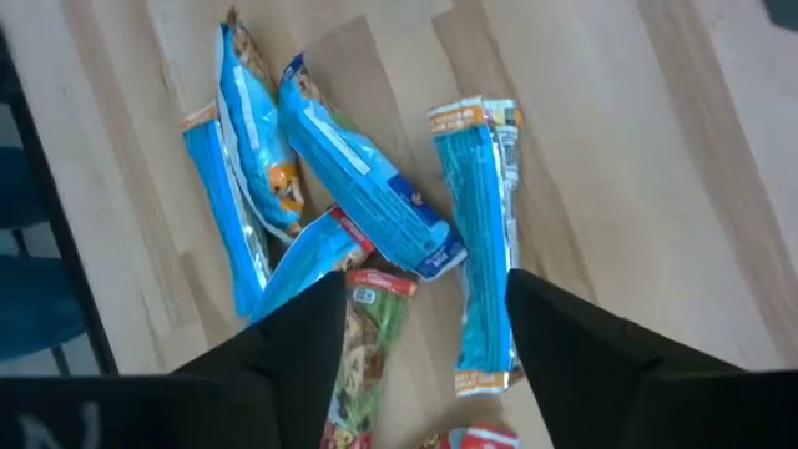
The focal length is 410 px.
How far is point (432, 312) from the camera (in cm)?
21.3
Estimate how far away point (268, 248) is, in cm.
23.0
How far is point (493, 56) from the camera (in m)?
0.190
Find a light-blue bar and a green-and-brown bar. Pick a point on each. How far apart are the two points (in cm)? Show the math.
Light-blue bar: at (480, 250), depth: about 17.7 cm
Green-and-brown bar: at (372, 336), depth: about 20.8 cm
Gap in the image plane: about 6.7 cm
Depth gap = 20.8 - 17.7 = 3.1 cm
Distance = sqrt(gap in the image plane^2 + depth gap^2) = sqrt(6.7^2 + 3.1^2) = 7.4 cm
